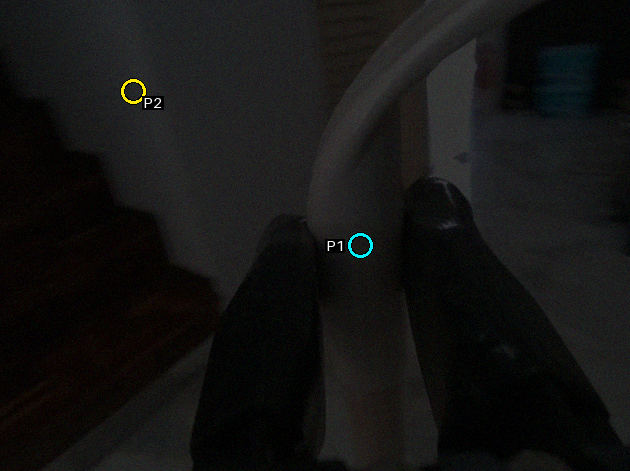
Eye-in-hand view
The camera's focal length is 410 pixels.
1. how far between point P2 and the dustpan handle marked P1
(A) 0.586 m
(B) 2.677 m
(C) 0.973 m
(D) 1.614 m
C
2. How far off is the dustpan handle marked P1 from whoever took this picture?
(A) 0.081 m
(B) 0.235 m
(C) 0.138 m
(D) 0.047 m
A
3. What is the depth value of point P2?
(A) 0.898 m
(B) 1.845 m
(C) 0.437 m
A
